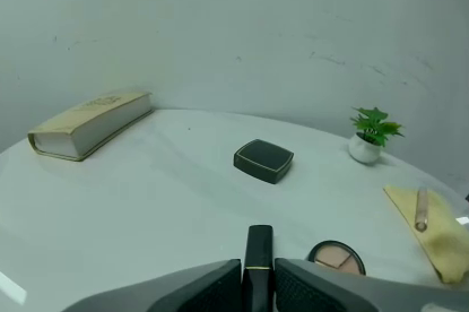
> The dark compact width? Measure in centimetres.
roughly 6.7 cm
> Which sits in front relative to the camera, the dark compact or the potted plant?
the dark compact
